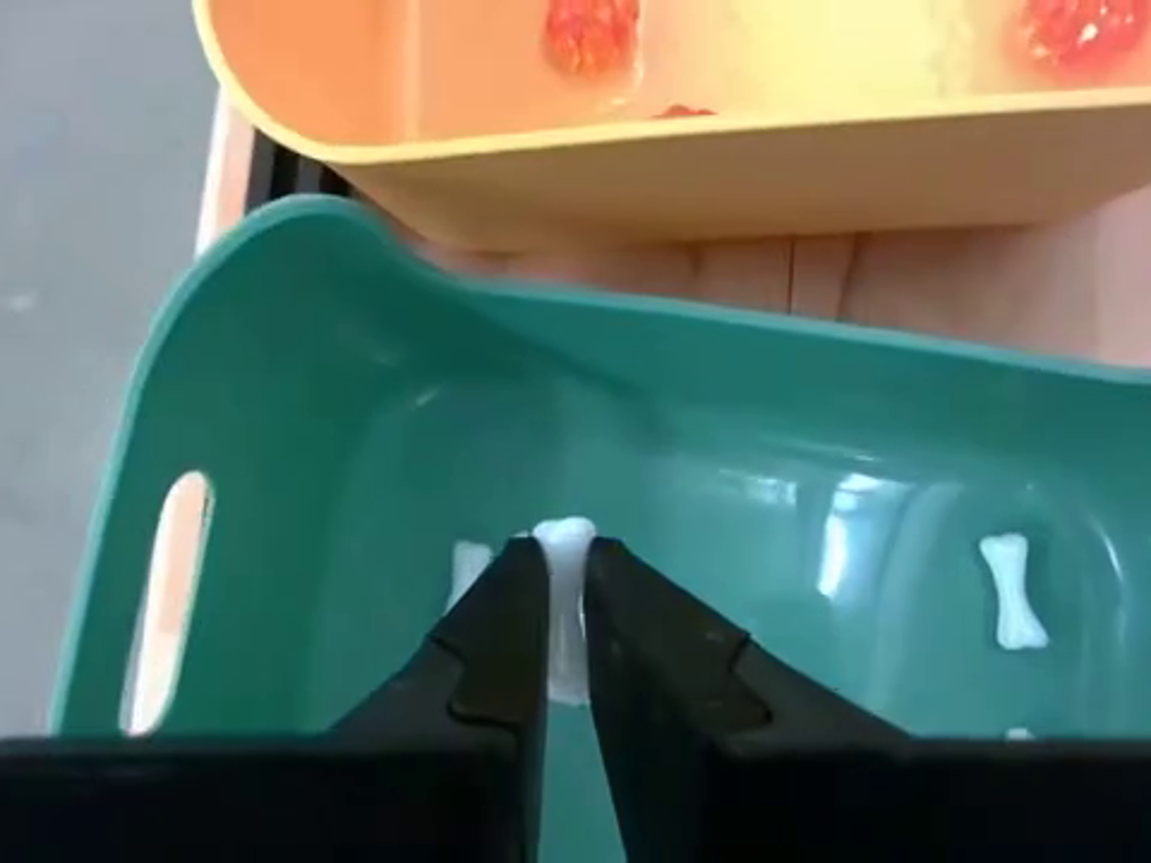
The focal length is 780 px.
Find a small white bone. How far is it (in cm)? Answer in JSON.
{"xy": [1003, 550], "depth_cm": 17.0}
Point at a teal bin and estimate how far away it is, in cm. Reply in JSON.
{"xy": [411, 408], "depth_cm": 19.2}
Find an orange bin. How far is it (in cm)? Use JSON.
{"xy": [907, 116], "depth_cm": 11.0}
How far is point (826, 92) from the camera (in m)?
0.19
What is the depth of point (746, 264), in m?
0.19
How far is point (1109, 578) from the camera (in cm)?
16.6
